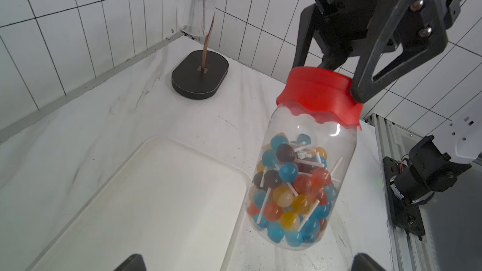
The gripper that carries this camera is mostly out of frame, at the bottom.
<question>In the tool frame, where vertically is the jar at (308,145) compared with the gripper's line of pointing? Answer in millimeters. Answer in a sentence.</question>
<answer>That's 15 mm up, gripper frame.</answer>
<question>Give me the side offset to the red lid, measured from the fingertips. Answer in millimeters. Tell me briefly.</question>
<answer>About 53 mm to the right.</answer>
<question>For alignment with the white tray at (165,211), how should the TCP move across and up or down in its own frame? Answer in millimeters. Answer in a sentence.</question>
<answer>The gripper should go 125 mm to the left and 154 mm down.</answer>
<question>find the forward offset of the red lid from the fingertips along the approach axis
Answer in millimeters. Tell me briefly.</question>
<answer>Approximately 94 mm.</answer>
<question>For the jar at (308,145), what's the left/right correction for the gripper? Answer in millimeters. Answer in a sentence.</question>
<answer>It's 47 mm to the right.</answer>
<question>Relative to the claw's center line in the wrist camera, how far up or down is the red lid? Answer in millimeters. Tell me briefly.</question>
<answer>Roughly 51 mm up.</answer>
